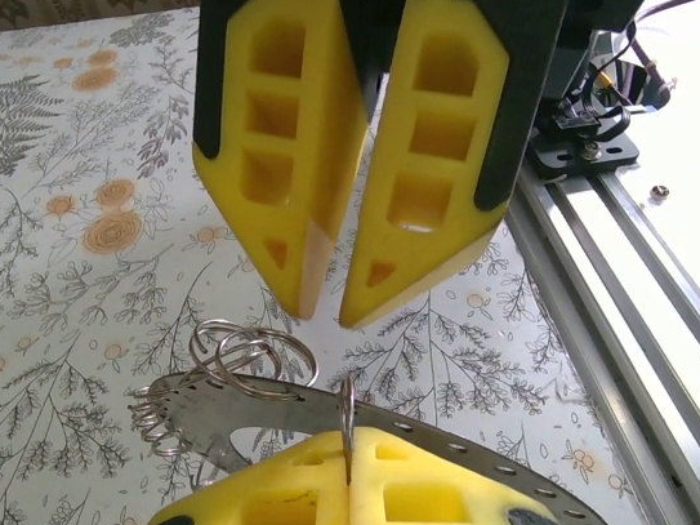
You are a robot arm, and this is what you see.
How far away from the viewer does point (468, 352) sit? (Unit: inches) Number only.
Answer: 10.3
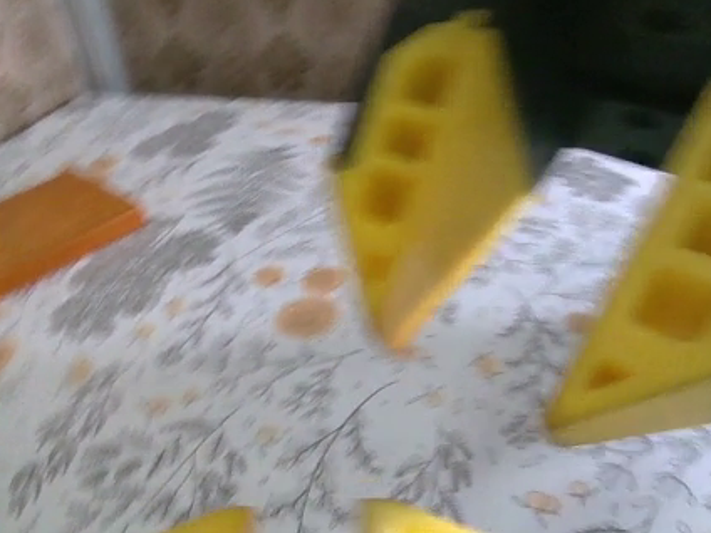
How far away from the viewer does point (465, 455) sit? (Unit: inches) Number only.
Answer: 12.3
